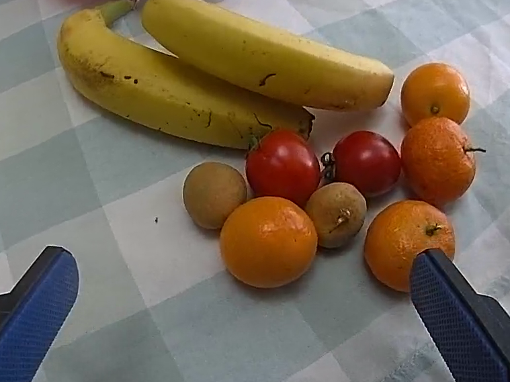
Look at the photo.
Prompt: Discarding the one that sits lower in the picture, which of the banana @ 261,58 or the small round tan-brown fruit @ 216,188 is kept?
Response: The banana

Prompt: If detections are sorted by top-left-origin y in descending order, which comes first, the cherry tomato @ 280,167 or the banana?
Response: The cherry tomato

